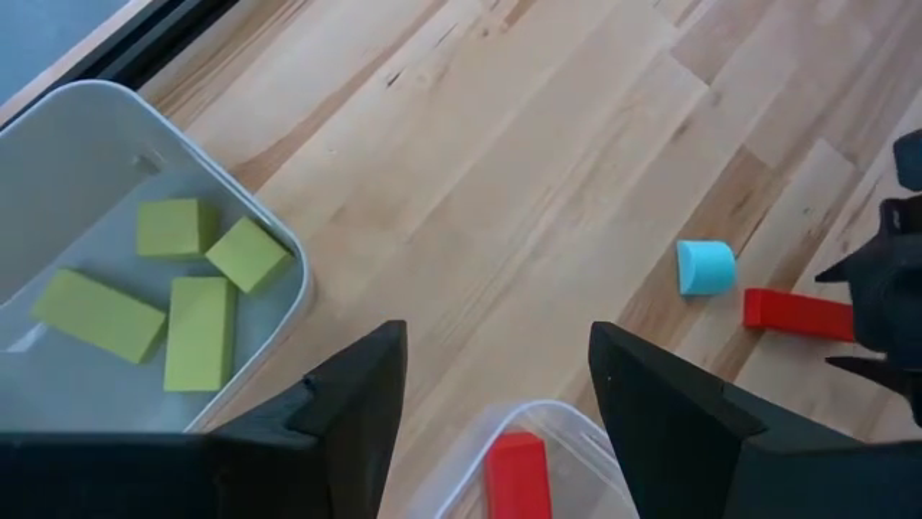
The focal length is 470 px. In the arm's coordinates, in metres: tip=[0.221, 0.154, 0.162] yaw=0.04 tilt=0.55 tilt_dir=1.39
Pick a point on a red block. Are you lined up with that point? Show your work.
Red block: pixel (516, 456)
Going straight down, the gripper lands at: (445, 348)
Error right in the picture ≈ 0.036 m
Error up in the picture ≈ -0.056 m
Picture right, in the arm's axes = (cos(yaw), sin(yaw)) = (cos(0.04), sin(0.04)) = (0.999, 0.040)
Picture up, in the arm's axes = (-sin(yaw), cos(yaw)) = (-0.040, 0.999)
Move = error right × picture right + error up × picture up = 0.036 × (0.999, 0.040) + (-0.056) × (-0.040, 0.999) = (0.038, -0.055) m
Goal = tip + move = (0.221, 0.154) + (0.038, -0.055) = (0.259, 0.099) m
Length of the move = √(0.038² + (-0.055)²) = 0.067 m
Lined up (within 0.02 m)? 0.067 ≥ 0.02, so no
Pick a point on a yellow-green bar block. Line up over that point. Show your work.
Yellow-green bar block: pixel (248, 254)
Going straight down, the gripper lands at: (445, 348)
Error right in the picture ≈ -0.106 m
Error up in the picture ≈ 0.048 m
Picture right, in the arm's axes = (cos(yaw), sin(yaw)) = (cos(0.04), sin(0.04)) = (0.999, 0.040)
Picture up, in the arm's axes = (-sin(yaw), cos(yaw)) = (-0.040, 0.999)
Move = error right × picture right + error up × picture up = -0.106 × (0.999, 0.040) + 0.048 × (-0.040, 0.999) = (-0.108, 0.044) m
Goal = tip + move = (0.221, 0.154) + (-0.108, 0.044) = (0.113, 0.198) m
Length of the move = √((-0.108)² + 0.044²) = 0.117 m
Lined up before moving (within 0.02 m)? 0.117 ≥ 0.02, so no
